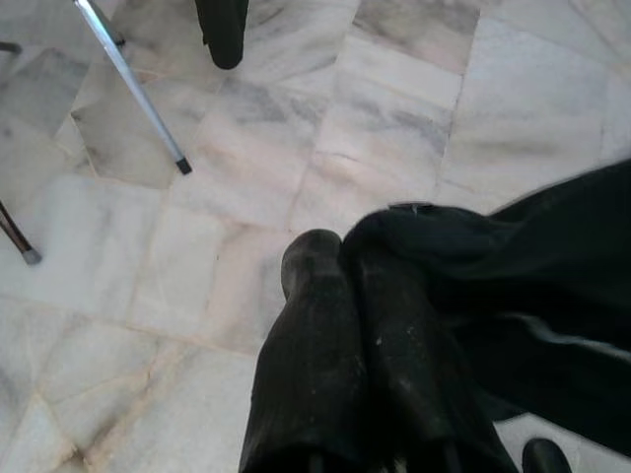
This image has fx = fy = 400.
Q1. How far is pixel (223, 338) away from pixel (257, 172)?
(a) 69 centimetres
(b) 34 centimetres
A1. b

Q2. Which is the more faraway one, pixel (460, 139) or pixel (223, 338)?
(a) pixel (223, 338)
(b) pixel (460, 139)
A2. b

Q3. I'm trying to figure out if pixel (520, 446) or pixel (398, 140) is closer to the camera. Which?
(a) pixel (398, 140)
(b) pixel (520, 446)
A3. b

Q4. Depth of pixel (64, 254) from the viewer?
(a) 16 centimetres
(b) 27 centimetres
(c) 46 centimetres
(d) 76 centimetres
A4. d

